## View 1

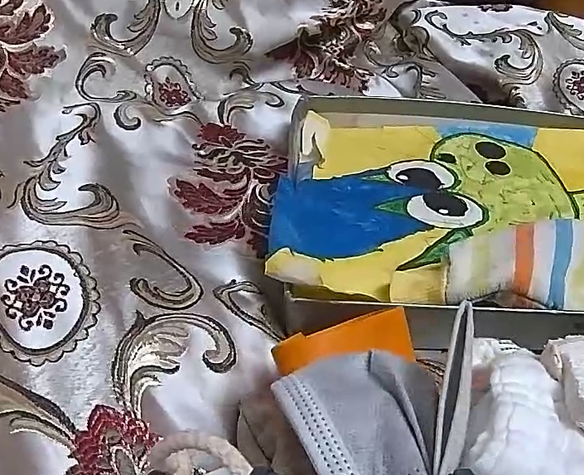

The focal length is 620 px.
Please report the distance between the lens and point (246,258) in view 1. 0.387 m
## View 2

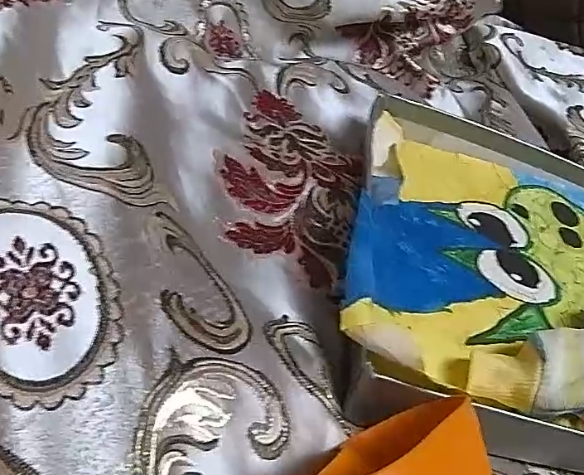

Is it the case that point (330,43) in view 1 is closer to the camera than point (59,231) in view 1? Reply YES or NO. NO
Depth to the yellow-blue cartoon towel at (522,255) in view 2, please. 0.388 m
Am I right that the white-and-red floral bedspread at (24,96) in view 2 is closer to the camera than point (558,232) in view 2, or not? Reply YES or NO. YES
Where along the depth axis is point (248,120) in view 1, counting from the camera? 0.538 m
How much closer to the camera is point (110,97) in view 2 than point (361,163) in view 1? 0.175 m
